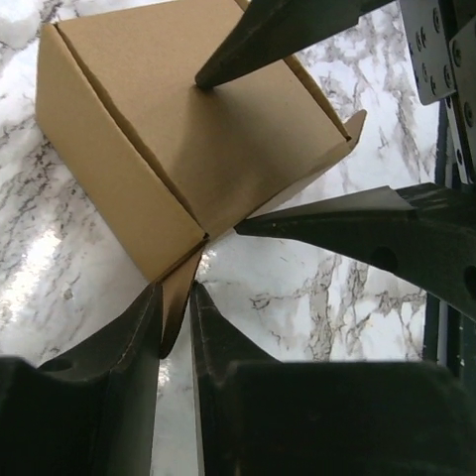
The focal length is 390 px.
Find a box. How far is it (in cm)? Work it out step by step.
Pixel: (175, 161)
Endpoints: (42, 33), (244, 216)
Apparent span = √((244 − 42)² + (216 − 33)²) = 273 px
Real span ≈ 10.3 cm
Depth = focal length × real span / apparent span = 390 × 10.3 / 273 = 14.7 cm
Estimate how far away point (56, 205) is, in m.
0.185
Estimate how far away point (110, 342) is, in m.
0.088
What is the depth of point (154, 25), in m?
0.168
